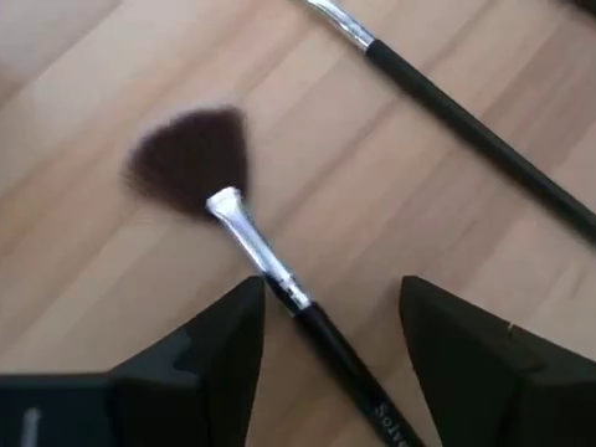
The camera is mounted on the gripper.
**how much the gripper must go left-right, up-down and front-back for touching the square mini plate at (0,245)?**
No square mini plate in this image

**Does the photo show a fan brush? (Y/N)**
Y

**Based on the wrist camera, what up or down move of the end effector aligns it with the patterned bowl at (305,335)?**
Not found

